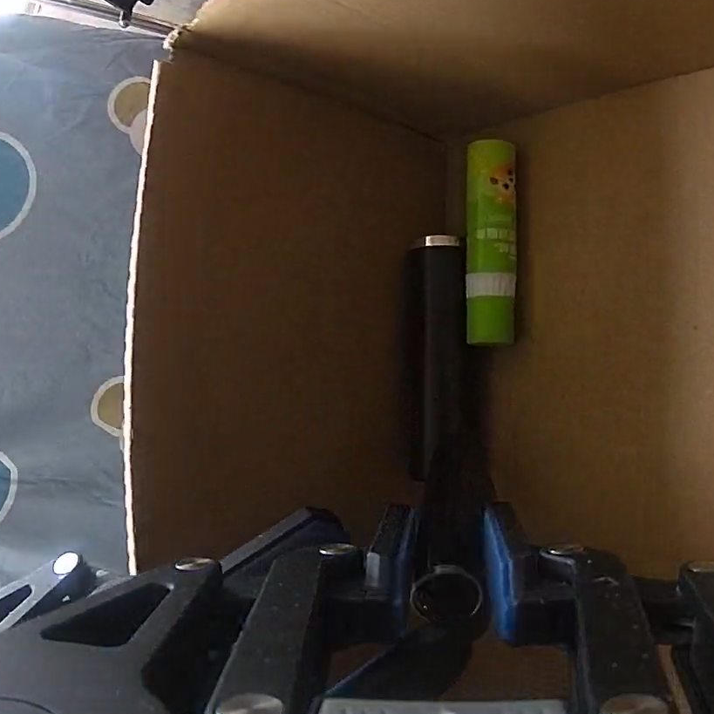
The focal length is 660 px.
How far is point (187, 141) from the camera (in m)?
0.15
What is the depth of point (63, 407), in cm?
111.1
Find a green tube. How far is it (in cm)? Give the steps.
Position in the image: (488, 159)
Edges: (491, 139), (491, 344)
Apparent size = 344 - 139 = 205 px
Real size ≈ 6.1 cm
Depth = focal length * real size / apparent size = 660 * 6.1 / 205 = 19.6 cm
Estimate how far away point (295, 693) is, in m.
0.06
